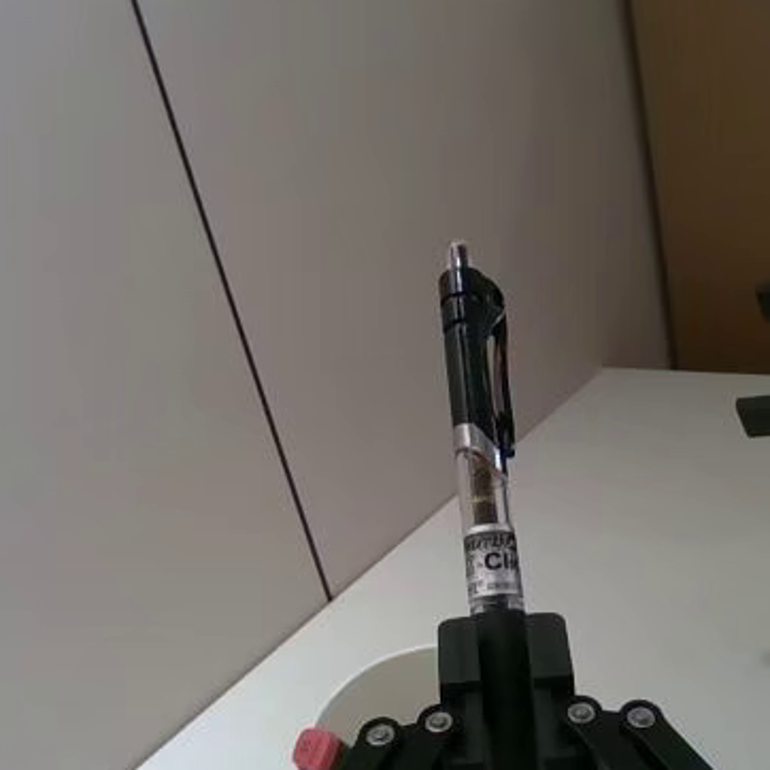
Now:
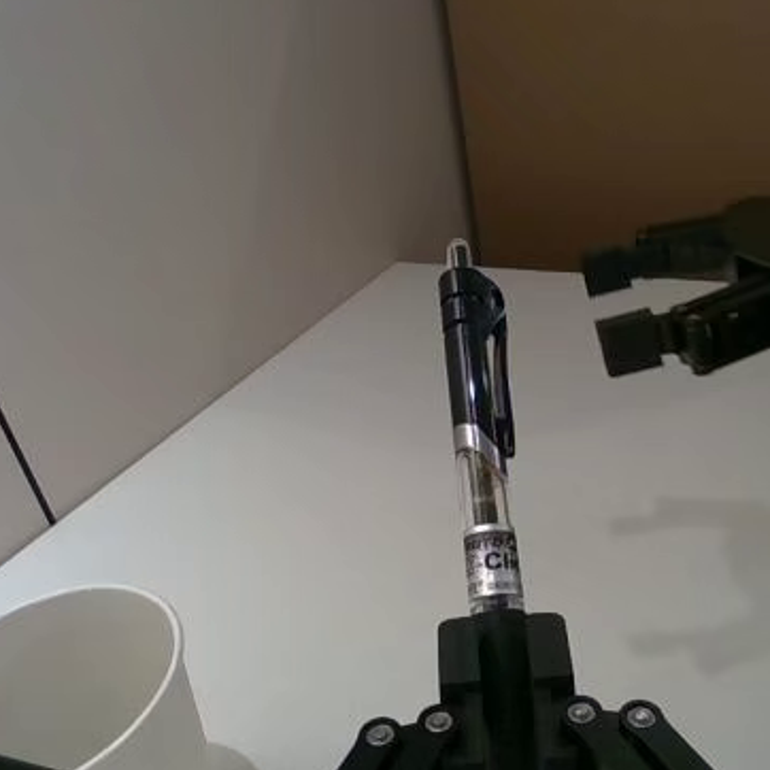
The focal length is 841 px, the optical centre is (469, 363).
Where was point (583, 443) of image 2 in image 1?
out of view
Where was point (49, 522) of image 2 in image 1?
[326, 598]
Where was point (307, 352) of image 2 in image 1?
[530, 451]
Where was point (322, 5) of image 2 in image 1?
[545, 143]
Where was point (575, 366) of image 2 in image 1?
out of view
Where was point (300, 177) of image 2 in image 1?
[525, 294]
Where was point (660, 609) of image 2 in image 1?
out of view
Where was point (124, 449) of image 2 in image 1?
[382, 535]
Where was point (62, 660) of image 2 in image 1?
[409, 704]
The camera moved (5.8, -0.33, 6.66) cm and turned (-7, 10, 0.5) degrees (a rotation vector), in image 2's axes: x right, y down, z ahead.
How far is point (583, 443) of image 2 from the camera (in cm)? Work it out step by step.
In image 1: out of view, so can't triangulate
Depth: about 54.3 cm
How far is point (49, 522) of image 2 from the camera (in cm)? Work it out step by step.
In image 1: (326, 598)
Lens distortion: small
With the camera's turn undone = (326, 598) rotated by (7, -10, -0.5) degrees = (176, 500)
Disparity in x = 176 - 49 = 127 px
Pixels from centre = 176 - 469 = -293 px
Depth = (focal length * move right - pixels from centre * move ahead) / disparity = (841 * 5.8 - (-293) * 6.66) / 127 = (4877.8 - (-1951.38)) / 127 = 6829.18 / 127 = 53.8 cm
